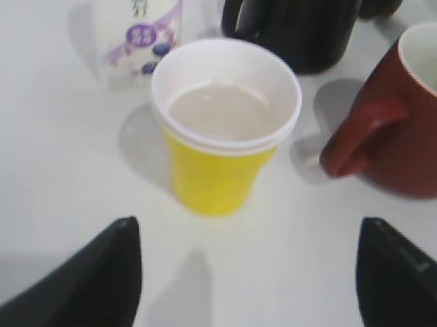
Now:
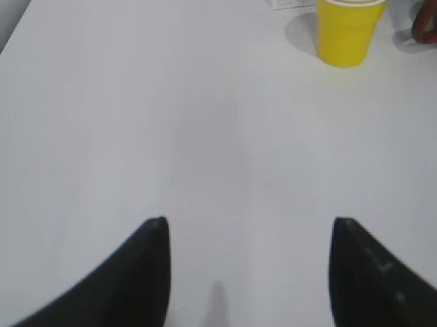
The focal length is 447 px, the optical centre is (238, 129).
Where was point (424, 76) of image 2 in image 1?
[340, 236]
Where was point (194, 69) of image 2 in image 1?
out of view
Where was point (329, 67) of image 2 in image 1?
[190, 218]
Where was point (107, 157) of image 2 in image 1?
out of view
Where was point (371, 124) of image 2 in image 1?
out of view
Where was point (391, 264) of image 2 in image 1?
on the gripper
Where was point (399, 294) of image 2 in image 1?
on the gripper
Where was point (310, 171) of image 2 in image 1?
out of view
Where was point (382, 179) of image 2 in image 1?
out of view
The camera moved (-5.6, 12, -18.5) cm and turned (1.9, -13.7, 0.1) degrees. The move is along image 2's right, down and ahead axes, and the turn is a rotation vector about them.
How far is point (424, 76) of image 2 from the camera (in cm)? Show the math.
In image 1: (340, 236)
Lens distortion: small
With the camera's turn undone = (340, 236) rotated by (-1.9, 13.7, -0.1) degrees = (463, 262)
Shift in y = 262 − 76 = 186 px
Pixels from centre = 262 − 129 = 133 px
Depth = (focal length × move down − pixels from centre × move ahead) / shift = (447 × 12 − 133 × (-18.5)) / 186 = (5364 − (-2460.5)) / 186 = 7824.5 / 186 = 42.1 cm
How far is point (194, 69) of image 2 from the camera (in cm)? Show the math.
In image 1: out of view, so can't triangulate
Estimated depth ≈ 44.4 cm
